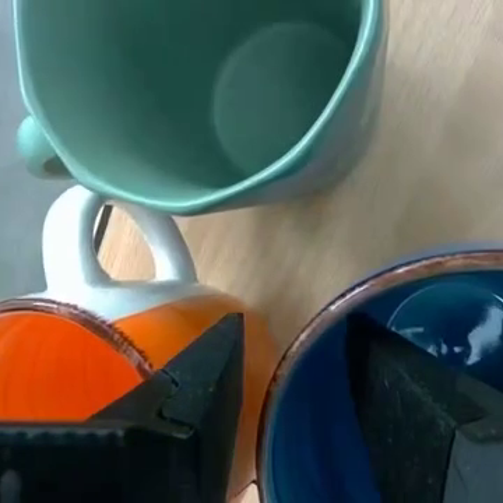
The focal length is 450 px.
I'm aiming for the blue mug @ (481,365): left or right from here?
Right.
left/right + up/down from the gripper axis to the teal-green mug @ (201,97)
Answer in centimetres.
Left: 3 centimetres and up: 5 centimetres.
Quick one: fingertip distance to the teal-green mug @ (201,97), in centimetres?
Approximately 11 centimetres.
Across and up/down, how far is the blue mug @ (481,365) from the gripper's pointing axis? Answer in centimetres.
Right: 7 centimetres and down: 4 centimetres.
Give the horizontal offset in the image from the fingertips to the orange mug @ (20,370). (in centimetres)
Left: 8 centimetres.
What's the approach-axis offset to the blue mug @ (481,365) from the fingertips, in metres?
Approximately 0.04 metres.
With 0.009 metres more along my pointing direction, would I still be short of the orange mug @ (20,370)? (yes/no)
Yes.
